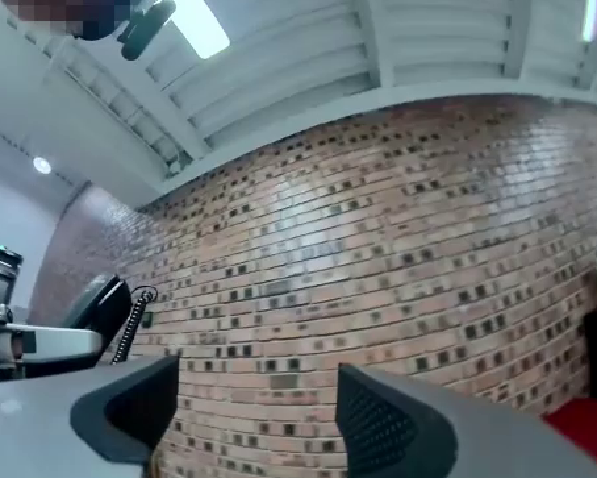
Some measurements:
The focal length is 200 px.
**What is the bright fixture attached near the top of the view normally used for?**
It is normally used to illuminate the room.

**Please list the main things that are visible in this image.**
Gripper jaws, a brick wall, ceiling beams, lights and a black coiled cord.

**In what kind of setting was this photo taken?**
The photo was taken indoors, in a room with a patterned brick wall and a white ceiling.

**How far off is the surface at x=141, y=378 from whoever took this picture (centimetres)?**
4.2 cm.

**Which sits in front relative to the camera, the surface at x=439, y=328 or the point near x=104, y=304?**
The point near x=104, y=304.

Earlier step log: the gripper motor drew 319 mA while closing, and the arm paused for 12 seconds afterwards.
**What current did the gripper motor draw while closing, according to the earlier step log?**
The gripper motor drew 319 mA while closing.

